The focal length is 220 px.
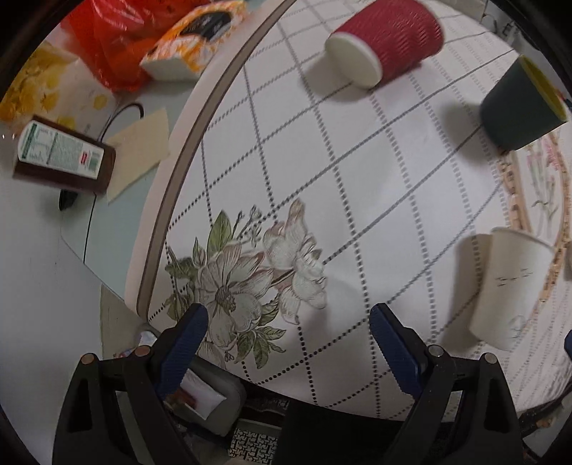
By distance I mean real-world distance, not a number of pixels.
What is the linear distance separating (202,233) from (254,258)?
5.5 cm

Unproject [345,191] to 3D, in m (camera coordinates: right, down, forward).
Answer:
(0.046, -0.041, 0.167)

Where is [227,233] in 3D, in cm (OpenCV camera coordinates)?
(-5.1, -0.8, 18.3)

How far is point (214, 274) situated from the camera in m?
0.185

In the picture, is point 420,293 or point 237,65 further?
point 237,65

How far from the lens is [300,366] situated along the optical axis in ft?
0.550

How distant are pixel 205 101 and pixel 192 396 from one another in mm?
667

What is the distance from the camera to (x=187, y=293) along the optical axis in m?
0.189

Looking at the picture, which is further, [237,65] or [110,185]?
[110,185]

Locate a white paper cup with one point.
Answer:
(508, 290)

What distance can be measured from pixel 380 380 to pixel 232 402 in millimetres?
505

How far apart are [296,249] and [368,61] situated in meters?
0.167

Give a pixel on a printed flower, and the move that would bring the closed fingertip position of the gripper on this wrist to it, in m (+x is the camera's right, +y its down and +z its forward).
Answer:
(250, 283), offset (-0.030, -0.002, 0.048)

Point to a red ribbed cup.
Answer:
(388, 39)

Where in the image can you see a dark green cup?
(520, 107)

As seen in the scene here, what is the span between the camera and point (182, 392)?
18.26 inches

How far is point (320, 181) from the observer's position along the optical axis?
171 millimetres

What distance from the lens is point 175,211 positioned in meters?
0.195

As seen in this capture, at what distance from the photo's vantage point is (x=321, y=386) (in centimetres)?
16.3

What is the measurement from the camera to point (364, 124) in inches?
6.49

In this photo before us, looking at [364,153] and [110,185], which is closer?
[364,153]
